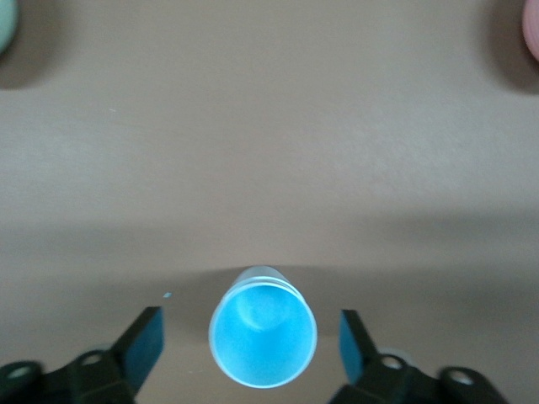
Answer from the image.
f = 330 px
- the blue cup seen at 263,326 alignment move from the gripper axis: 0.1cm right, 7.8cm down
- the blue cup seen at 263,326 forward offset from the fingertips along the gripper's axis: 16.9cm
